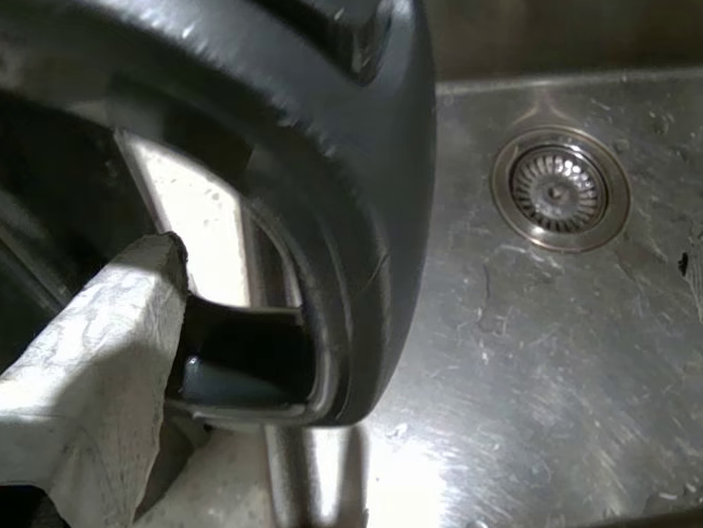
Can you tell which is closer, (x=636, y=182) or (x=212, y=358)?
(x=212, y=358)

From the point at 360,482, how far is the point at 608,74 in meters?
0.398

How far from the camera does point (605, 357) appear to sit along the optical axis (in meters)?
0.509

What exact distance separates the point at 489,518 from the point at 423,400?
9.2cm

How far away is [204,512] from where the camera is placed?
24.4 centimetres

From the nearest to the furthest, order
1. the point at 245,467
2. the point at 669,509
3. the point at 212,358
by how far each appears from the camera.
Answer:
the point at 212,358 → the point at 245,467 → the point at 669,509

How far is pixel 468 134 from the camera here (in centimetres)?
57.6

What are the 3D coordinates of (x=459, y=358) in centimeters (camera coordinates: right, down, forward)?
(8.0, 6.9, 50.5)

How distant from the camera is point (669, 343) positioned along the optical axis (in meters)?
0.514

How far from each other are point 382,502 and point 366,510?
0.012m

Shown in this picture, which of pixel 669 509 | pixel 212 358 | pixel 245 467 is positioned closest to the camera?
pixel 212 358

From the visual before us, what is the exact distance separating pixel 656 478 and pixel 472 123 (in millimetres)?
308

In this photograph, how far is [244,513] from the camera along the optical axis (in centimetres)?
24.5

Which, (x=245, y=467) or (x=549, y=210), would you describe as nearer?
(x=245, y=467)

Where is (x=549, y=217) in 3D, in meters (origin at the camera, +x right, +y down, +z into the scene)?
(0.159, -0.037, 0.553)

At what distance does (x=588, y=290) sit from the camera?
0.526 m

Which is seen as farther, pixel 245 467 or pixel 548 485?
pixel 548 485

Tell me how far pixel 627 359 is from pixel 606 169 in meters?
0.158

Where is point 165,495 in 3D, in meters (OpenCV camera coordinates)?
(-0.066, 0.083, 0.249)

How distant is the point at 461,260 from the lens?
20.97 inches

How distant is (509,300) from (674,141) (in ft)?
0.659

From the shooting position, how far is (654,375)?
505 millimetres

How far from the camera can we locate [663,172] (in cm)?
55.6
